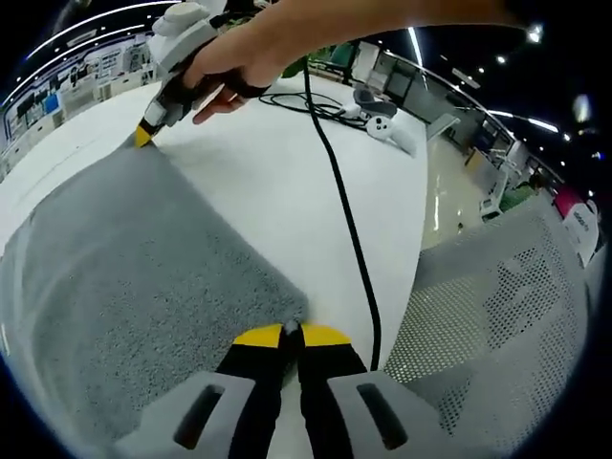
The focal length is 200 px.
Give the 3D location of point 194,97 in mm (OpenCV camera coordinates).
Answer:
(-120, -158, 169)

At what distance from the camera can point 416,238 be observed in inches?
8.58

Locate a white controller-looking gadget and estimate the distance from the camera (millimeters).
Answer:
(387, 124), 398 millimeters

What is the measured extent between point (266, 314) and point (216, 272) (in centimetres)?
4.6

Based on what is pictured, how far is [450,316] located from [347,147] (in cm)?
31.3

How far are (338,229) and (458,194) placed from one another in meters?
3.818

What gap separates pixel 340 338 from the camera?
91 mm

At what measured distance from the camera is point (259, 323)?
11.9cm

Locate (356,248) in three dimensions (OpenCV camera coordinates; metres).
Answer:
(0.053, 0.012, 0.185)

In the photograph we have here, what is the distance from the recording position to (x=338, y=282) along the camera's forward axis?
158 mm

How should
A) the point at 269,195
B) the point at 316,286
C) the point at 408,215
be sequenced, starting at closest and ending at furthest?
the point at 316,286
the point at 269,195
the point at 408,215

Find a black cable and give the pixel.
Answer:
(360,258)

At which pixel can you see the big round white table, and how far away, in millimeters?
(287, 181), 227 millimeters

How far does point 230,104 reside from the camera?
0.670 ft

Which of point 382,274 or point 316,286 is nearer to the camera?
point 316,286

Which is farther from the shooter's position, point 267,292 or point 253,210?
point 253,210

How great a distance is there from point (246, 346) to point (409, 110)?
6.960 meters

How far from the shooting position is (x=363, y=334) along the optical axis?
5.23 inches

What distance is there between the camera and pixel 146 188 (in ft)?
0.525

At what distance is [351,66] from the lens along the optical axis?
122.5 cm
